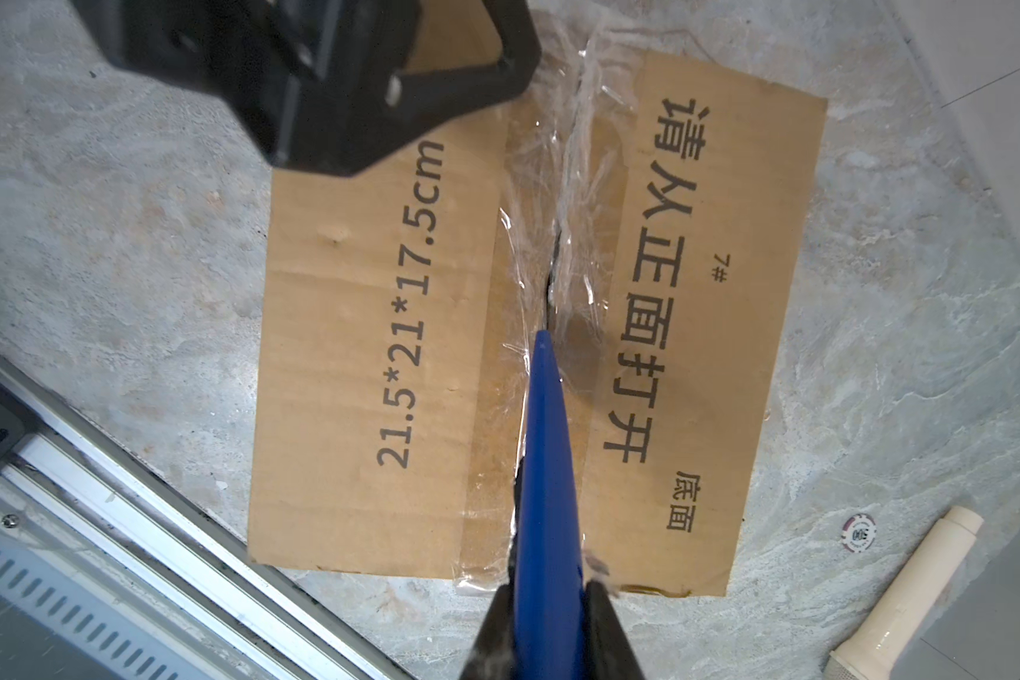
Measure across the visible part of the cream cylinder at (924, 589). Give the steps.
True span ≈ 20.4 cm
Edges: (855, 676), (982, 519)
Span in pixels = √((982 − 855)² + (676 − 519)²) = 202 px
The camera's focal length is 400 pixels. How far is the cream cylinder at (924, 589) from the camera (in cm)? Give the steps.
Depth = focal length × true span / span in pixels = 400 × 20.4 / 202 = 40.4 cm
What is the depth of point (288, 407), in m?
0.154
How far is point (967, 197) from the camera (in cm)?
39.7
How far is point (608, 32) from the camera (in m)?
0.148
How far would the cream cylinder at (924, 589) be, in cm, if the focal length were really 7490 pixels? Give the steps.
Depth = focal length × true span / span in pixels = 7490 × 20.4 / 202 = 756.4 cm
